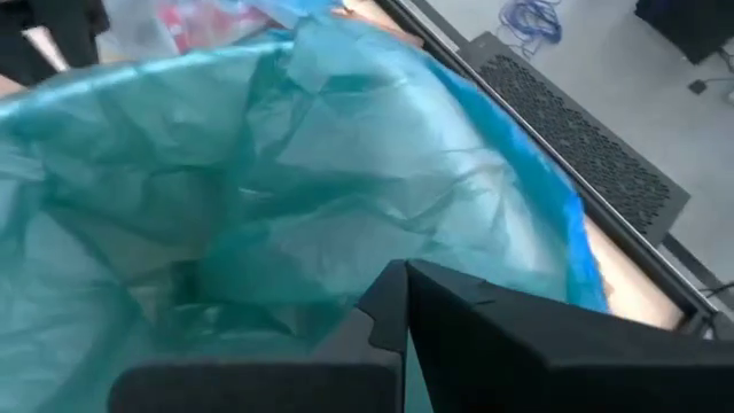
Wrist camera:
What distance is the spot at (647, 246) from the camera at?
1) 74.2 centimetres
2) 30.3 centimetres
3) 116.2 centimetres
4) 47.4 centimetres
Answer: 4
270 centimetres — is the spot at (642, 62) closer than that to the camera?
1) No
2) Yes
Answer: 2
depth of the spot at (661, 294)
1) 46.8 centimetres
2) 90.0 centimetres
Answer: 1
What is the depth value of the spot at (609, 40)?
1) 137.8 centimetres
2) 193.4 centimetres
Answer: 2
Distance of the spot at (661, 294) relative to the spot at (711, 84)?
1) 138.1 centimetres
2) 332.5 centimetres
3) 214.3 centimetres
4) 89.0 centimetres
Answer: 3
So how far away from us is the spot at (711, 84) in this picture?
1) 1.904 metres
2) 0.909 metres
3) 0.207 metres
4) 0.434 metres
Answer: 1
